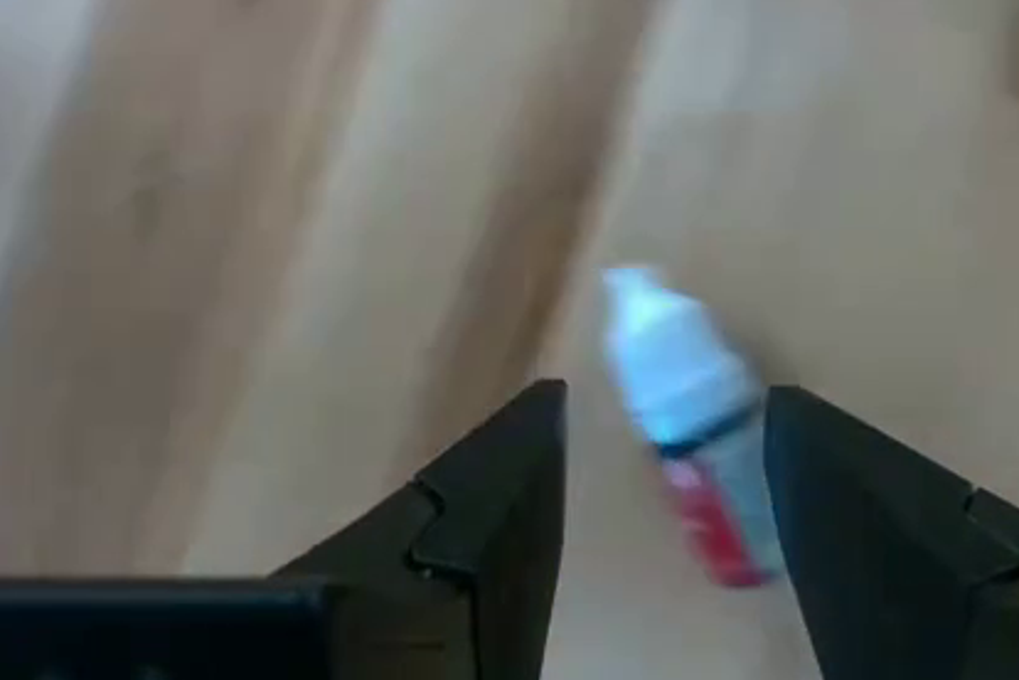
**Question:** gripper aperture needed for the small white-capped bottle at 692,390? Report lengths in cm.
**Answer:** 1.9 centimeters or so.

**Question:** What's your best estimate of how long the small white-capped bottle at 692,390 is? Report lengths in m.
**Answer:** Around 0.051 meters long.

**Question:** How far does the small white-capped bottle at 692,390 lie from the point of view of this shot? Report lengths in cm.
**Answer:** 11.8 centimeters from the camera.

